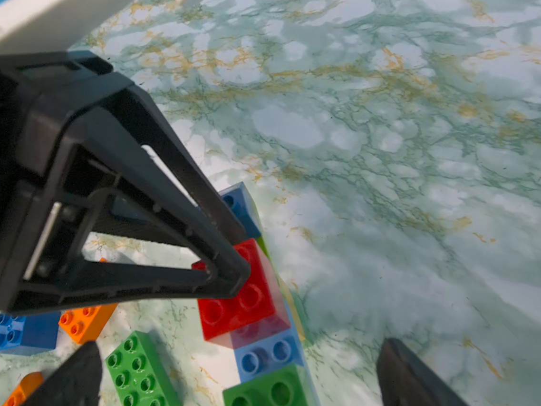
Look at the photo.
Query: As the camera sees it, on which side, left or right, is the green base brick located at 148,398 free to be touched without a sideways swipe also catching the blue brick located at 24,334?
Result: right
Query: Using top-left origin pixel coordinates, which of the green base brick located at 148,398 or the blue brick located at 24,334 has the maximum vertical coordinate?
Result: the green base brick
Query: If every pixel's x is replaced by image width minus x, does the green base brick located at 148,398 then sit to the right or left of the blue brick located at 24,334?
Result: left
